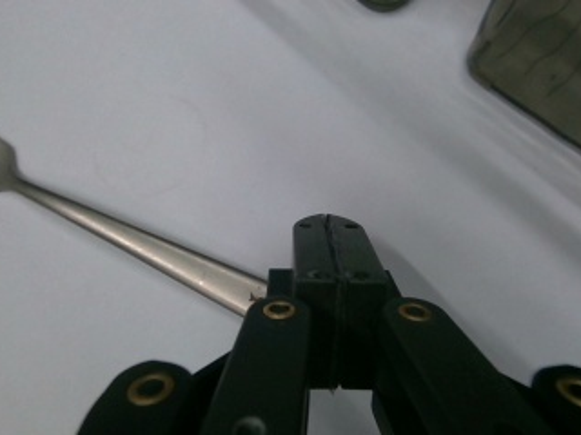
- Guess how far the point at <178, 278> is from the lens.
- I'd estimate 11.3 cm.
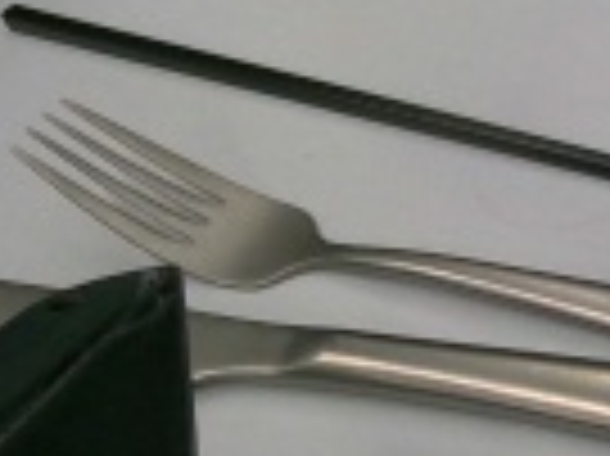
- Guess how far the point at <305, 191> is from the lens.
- I'd estimate 22.1 cm.
